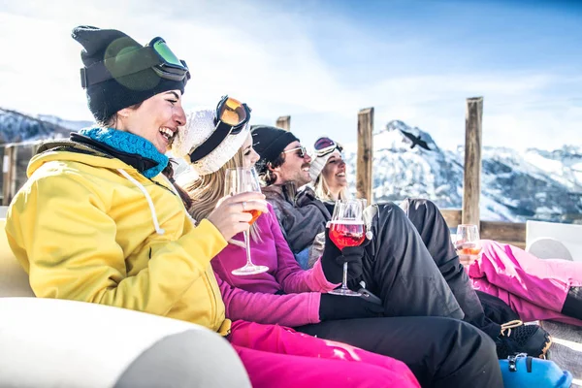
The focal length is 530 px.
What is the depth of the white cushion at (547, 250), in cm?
434.4
